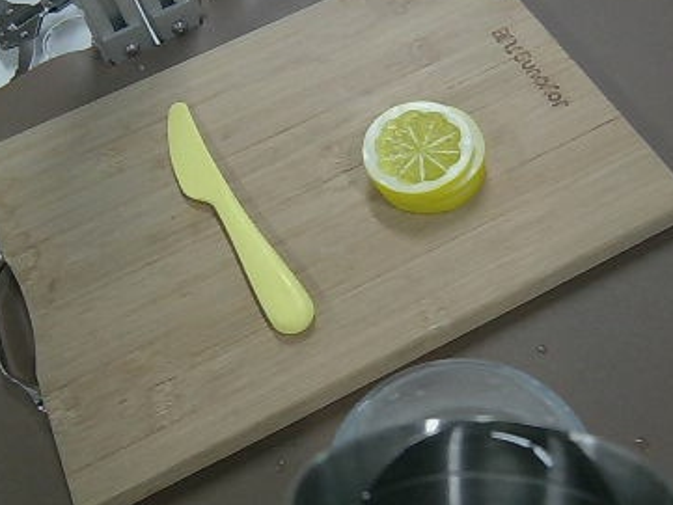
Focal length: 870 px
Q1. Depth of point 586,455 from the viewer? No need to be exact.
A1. 267mm

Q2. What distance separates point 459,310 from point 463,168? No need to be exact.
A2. 71mm

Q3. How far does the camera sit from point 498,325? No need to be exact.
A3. 421mm

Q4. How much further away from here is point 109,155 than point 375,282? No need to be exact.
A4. 76mm

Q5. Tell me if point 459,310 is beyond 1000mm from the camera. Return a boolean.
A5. false

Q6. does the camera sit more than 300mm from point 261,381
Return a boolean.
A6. true

